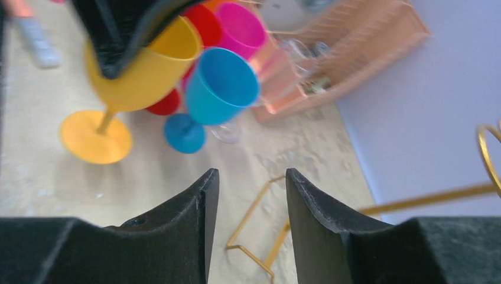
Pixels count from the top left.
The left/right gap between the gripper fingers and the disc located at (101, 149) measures 17.2 cm left.
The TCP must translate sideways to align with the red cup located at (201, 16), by 7.1 cm left.
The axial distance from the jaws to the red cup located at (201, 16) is 27.0 cm.
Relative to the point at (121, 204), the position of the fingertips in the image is higher.
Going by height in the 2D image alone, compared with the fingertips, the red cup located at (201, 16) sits higher.
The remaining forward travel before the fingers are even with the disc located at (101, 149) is 9.6 cm.
